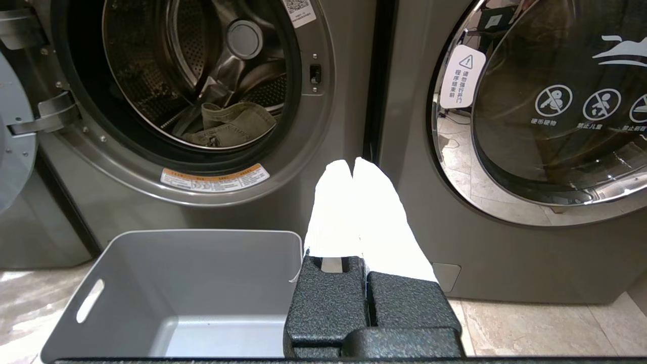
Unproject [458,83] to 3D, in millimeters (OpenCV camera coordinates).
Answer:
(219, -162, 539)

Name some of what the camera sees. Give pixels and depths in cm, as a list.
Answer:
- clothes (234,122): 81.0 cm

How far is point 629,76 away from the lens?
523 millimetres

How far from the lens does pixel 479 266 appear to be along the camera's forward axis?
80.0cm

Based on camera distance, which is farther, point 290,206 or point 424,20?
point 290,206

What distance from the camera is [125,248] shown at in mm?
662

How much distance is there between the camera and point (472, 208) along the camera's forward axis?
0.697 meters

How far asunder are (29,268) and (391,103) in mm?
1093

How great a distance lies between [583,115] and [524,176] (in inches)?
5.64

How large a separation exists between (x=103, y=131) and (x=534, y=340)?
3.689ft

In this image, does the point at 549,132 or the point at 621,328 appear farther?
the point at 621,328

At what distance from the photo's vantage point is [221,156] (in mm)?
773

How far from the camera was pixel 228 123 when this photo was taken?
81.2 cm

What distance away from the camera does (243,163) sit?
741 millimetres

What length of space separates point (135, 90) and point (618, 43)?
94.4 cm

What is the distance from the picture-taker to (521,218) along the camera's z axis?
2.234 feet

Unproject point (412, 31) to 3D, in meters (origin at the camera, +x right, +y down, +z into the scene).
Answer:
(0.136, -0.239, 0.517)
